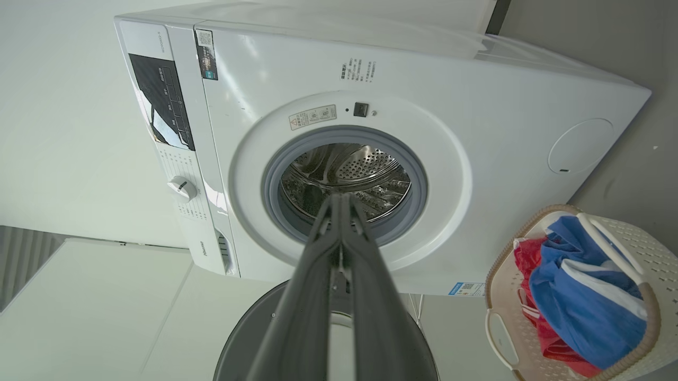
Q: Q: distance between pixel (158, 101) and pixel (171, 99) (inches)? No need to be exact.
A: ~1 inch.
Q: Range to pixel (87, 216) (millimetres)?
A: ~1402 millimetres.
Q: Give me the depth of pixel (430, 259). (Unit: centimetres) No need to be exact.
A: ~63 centimetres.
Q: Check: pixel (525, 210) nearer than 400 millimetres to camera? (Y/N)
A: N.
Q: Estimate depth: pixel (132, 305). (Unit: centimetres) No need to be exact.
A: ~113 centimetres.
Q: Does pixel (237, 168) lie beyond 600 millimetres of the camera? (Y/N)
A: N.
